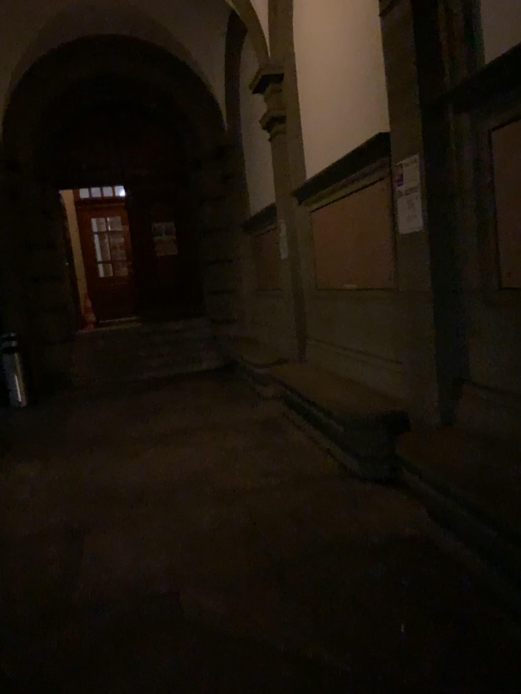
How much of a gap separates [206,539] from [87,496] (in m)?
1.33

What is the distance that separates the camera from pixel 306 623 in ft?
7.81

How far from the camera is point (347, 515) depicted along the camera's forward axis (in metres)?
3.37

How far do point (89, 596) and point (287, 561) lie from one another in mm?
974

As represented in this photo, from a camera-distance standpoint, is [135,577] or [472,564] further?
[135,577]

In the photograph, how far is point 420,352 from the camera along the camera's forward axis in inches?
144

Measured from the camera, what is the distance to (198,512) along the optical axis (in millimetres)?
3639

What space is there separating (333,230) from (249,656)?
11.4 feet

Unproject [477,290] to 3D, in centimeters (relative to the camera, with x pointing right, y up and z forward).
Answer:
(114, 26, 304)

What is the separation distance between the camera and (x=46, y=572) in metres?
3.10

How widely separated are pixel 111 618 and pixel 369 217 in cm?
319

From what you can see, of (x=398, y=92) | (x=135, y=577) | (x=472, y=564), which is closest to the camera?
(x=472, y=564)

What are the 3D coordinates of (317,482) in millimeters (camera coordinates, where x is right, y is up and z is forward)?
(395, -972, 3936)

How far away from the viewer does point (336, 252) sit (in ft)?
16.1

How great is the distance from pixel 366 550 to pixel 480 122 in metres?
2.19

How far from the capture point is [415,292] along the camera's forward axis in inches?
143

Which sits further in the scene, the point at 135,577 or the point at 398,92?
the point at 398,92

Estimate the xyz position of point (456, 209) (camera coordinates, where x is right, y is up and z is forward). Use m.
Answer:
(1.05, 0.70, 3.10)

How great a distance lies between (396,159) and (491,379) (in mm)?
1390

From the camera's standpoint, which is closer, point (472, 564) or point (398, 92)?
point (472, 564)

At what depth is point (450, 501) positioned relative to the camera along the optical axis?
262cm

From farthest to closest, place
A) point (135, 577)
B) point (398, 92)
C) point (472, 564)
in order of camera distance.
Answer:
1. point (398, 92)
2. point (135, 577)
3. point (472, 564)

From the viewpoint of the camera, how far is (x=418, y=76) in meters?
3.14
